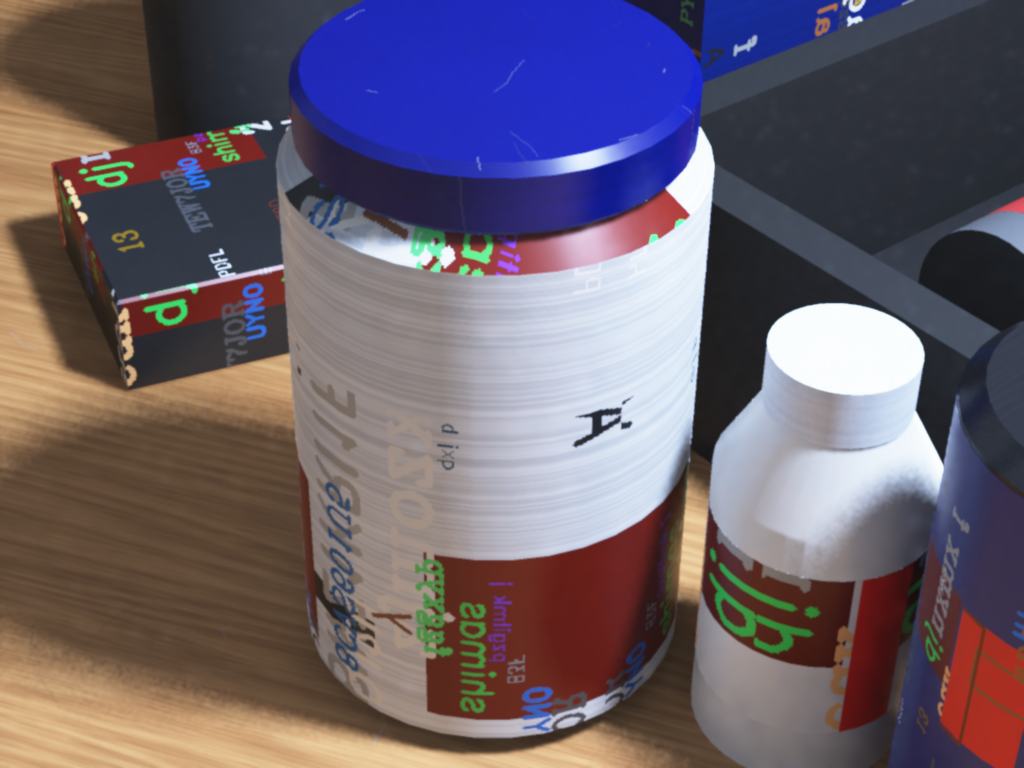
Which is the closer of the two, the box seen at <180, 250> or the jar seen at <493, 350>?
Answer: the jar
Which is the closer of the two, the point at <689, 528> or the bottle seen at <816, 546>?
Answer: the bottle seen at <816, 546>
Which is the closer of the two, the point at <240, 361> or the point at <169, 604>?
Answer: the point at <169, 604>
Which is the closer of the two, the point at <916, 118> or the point at <932, 725>?
Answer: the point at <932, 725>
Which is the closer of the two, the point at <963, 542> or the point at <874, 750>?
Answer: the point at <963, 542>
